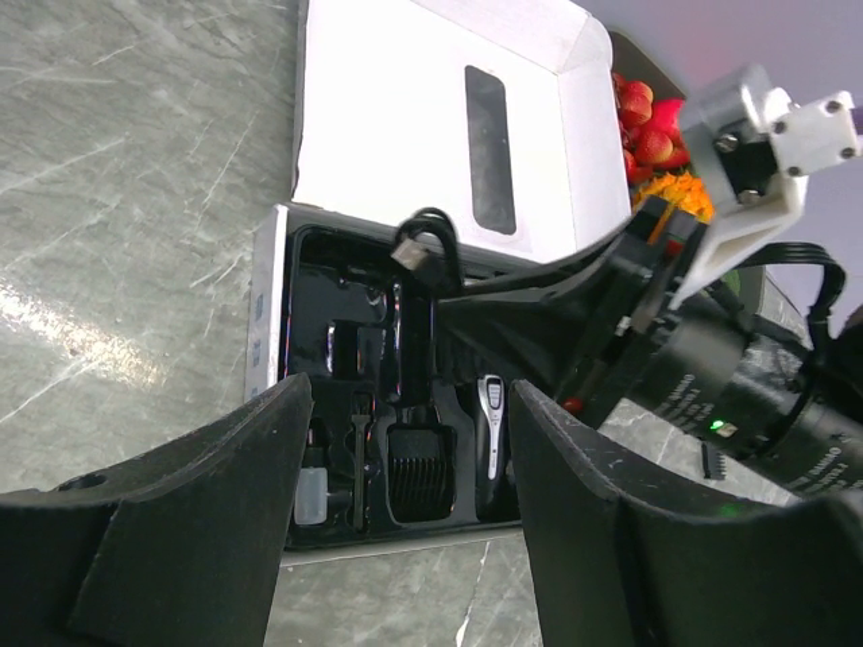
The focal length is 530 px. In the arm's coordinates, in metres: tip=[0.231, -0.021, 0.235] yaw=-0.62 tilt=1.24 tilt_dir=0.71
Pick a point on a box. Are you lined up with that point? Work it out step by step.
Box: at (468, 108)
Going straight down, the gripper lands at: (215, 434)
Error right in the picture ≈ 0.151 m
Error up in the picture ≈ 0.267 m
Picture right, in the arm's axes = (cos(yaw), sin(yaw)) = (cos(-0.62), sin(-0.62)) = (0.814, -0.581)
Picture up, in the arm's axes = (-sin(yaw), cos(yaw)) = (0.581, 0.814)
Move = error right × picture right + error up × picture up = 0.151 × (0.814, -0.581) + 0.267 × (0.581, 0.814) = (0.278, 0.130) m
Target = tip + move = (0.231, -0.021) + (0.278, 0.130) = (0.509, 0.109) m
Distance to move = √(0.278² + 0.130²) = 0.307 m
Lined up (within 0.02 m)? 0.307 ≥ 0.02, so no
